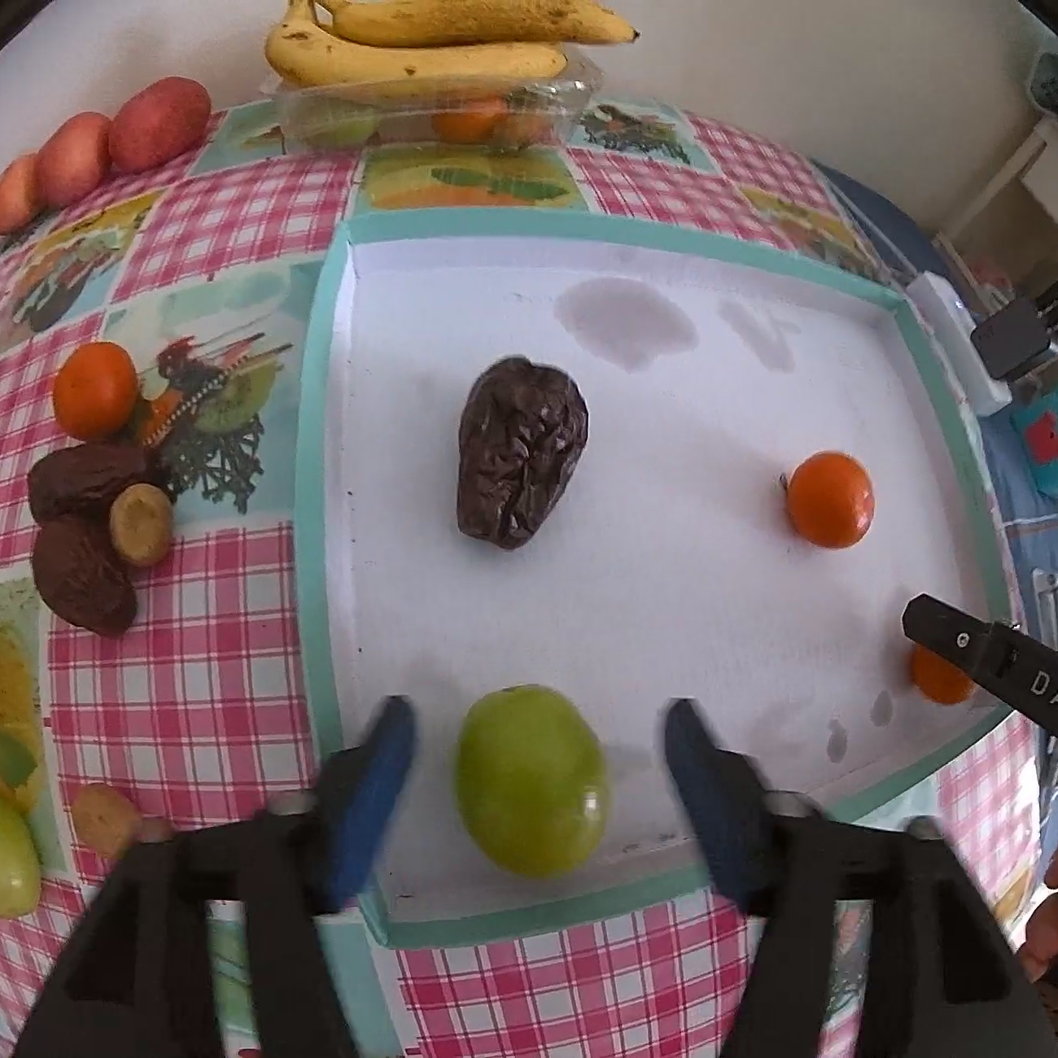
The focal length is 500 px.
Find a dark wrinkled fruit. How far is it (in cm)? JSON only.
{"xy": [522, 452], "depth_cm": 13.4}
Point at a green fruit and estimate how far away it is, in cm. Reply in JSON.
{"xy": [528, 781], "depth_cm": 10.8}
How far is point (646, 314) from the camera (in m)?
0.19
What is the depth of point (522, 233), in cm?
16.5
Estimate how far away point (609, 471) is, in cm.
16.7
